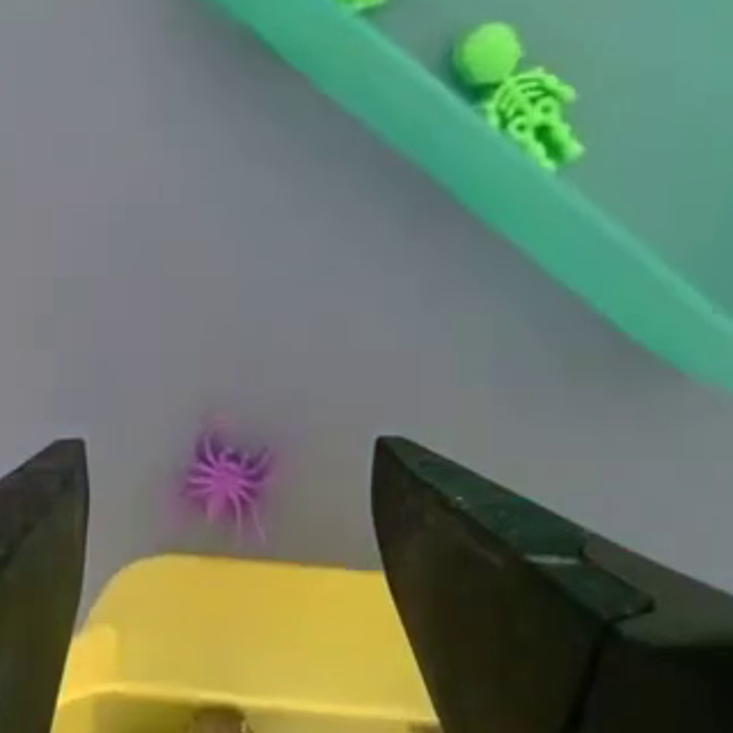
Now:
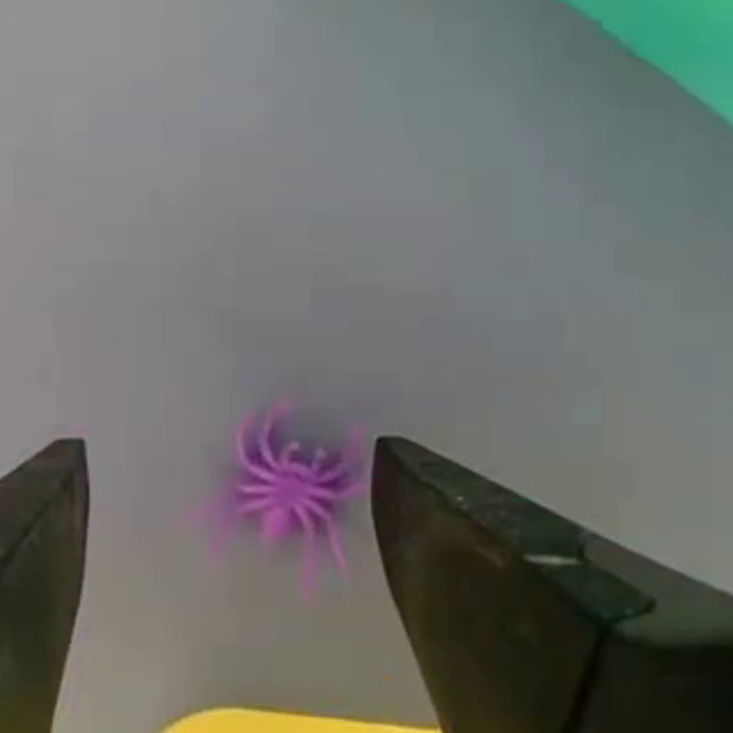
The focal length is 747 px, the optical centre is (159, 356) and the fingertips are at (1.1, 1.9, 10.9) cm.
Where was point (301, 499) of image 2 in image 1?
[234, 487]
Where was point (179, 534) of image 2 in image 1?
[147, 513]
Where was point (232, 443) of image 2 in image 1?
[182, 445]
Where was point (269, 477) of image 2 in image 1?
[211, 472]
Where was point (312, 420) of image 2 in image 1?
[241, 432]
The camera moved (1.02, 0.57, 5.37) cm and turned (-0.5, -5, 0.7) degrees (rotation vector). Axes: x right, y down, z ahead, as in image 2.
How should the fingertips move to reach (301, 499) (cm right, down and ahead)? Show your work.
Same point in image 1: (234, 487)
Lens distortion: small
Corrected for the turn = (234, 487) rotated by (0.5, 5, -0.7) degrees = (302, 481)
Shift in y = 481 − 499 = -18 px
Pixels from centre = 481 − 356 = 125 px
Depth = (focal length × move down − pixels from centre × move ahead) ÷ shift = (747 × 0.57 − 125 × 5.37) ÷ (-18) = (425.79 − 671.25) ÷ (-18) = -245.46 ÷ (-18) = 13.6 cm
Right of the camera = (x − centre x) × depth ÷ focal length = (301 − 159) × 13.6 ÷ 747 = 2.6 cm
Down from the camera = (y − centre y) × depth ÷ focal length = (499 − 356) × 13.6 ÷ 747 = 2.6 cm
Offset = (right, down, depth) − fingertips = (2.6, 2.6, 13.6) − (1.1, 1.9, 10.9) = (1.5, 0.7, 2.7) cm
Between the fingers? no
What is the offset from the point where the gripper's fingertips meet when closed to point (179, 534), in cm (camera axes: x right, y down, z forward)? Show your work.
Same point in image 1: (147, 513)
Lens distortion: small
Corrected for the turn = (147, 513) rotated by (0.5, 5, -0.7) degrees = (214, 506)
Shift in x = 214 − 179 = 35 px
Pixels from centre = 214 − 159 = 55 px
Depth = (focal length × move right − pixels from centre × move ahead) ÷ shift = (747 × 1.02 − 55 × 5.37) ÷ 35 = (761.94 − 295.35) ÷ 35 = 466.59 ÷ 35 = 13.3 cm
Right of the camera = (x − centre x) × depth ÷ focal length = (179 − 159) × 13.3 ÷ 747 = 0.4 cm
Down from the camera = (y − centre y) × depth ÷ focal length = (534 − 356) × 13.3 ÷ 747 = 3.2 cm
Offset = (right, down, depth) − fingertips = (0.4, 3.2, 13.3) − (1.1, 1.9, 10.9) = (-0.7, 1.3, 2.4) cm
Between the fingers? no
